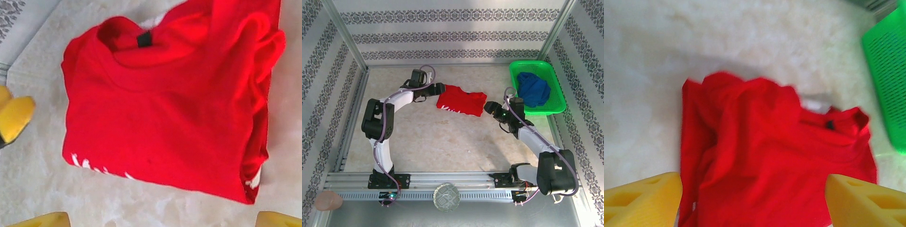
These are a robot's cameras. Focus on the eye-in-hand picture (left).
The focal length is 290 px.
Query: Which one is more distant from the lens: the surface at <82, 74> or the shirt seen at <176, 93>?
[1] the surface at <82, 74> [2] the shirt seen at <176, 93>
Result: 1
Query: distance from camera to the surface at <166, 37>?
[1] 22.0 centimeters [2] 77.7 centimeters [3] 146.1 centimeters [4] 41.3 centimeters
Result: 1
Query: For this image, determine the depth of the surface at <40, 120>.
[1] 11.9 centimeters [2] 54.3 centimeters [3] 25.5 centimeters
Result: 2
Query: How much distance separates the camera from the surface at <139, 99>?
[1] 6.8 centimeters [2] 12.7 centimeters [3] 23.7 centimeters
Result: 3
Query: How far is the surface at <225, 214> from me, looking through this camera?
[1] 8.2 centimeters [2] 20.9 centimeters [3] 13.1 centimeters [4] 33.3 centimeters
Result: 2
Query: Give the depth of the surface at <212, 128> relative to the camera.
[1] 106.2 centimeters [2] 58.3 centimeters [3] 17.6 centimeters [4] 32.0 centimeters
Result: 3
